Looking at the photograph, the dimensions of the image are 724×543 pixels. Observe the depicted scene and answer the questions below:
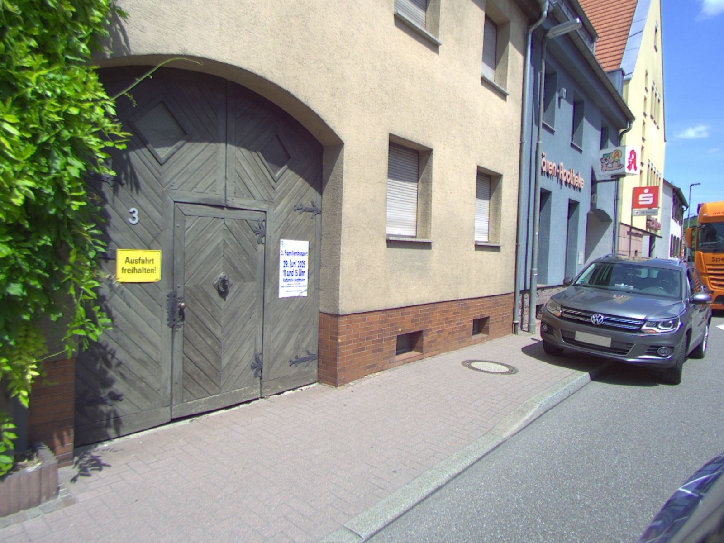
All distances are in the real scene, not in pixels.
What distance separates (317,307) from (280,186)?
1.38 m

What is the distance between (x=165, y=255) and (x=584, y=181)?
38.2 feet

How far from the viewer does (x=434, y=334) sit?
21.8 feet

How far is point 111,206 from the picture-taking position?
10.8 ft

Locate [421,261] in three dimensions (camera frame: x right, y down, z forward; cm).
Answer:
(83, -14, 629)

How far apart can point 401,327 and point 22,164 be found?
4555 mm

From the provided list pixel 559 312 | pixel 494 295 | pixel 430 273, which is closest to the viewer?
pixel 430 273

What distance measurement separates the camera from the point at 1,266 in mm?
2222

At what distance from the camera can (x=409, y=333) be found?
6.54 meters

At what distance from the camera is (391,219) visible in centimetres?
611

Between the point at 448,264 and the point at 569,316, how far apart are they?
1845 millimetres

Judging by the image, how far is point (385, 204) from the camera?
5985 millimetres

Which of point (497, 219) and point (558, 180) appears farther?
point (558, 180)

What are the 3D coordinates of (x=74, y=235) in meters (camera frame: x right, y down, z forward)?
(-2.06, -0.24, 3.08)

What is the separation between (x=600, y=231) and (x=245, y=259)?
49.4ft

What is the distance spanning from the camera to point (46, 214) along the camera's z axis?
2.38 metres

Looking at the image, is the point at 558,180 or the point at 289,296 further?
the point at 558,180

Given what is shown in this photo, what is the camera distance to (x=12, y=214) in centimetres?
223

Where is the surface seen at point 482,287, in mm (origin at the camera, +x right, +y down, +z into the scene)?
(2050, 255, 7836)

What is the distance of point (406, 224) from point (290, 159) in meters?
2.26

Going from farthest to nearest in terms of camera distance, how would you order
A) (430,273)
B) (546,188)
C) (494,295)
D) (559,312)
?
(546,188), (494,295), (559,312), (430,273)

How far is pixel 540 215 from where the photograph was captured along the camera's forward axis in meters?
9.30

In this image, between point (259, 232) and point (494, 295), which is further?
point (494, 295)
